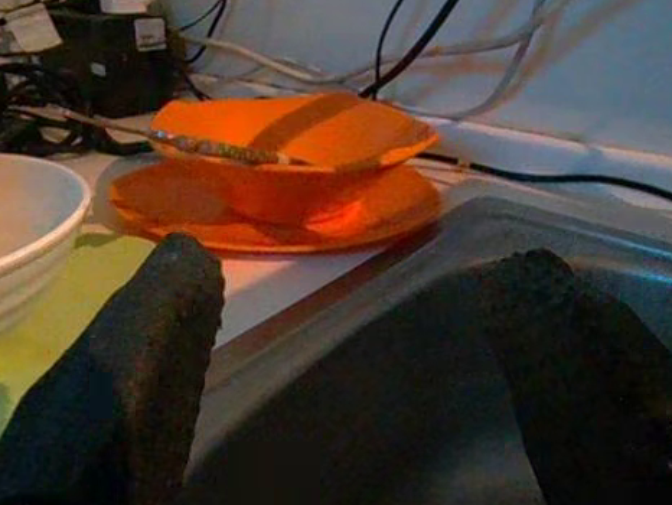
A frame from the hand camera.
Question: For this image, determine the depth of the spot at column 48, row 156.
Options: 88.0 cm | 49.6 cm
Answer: 49.6 cm

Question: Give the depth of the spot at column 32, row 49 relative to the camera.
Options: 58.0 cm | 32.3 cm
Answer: 58.0 cm

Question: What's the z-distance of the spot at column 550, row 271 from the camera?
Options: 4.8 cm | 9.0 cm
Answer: 9.0 cm

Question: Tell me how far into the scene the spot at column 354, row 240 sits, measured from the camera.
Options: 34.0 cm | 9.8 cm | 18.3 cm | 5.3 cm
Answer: 34.0 cm

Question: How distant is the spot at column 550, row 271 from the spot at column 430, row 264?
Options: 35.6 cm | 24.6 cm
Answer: 24.6 cm

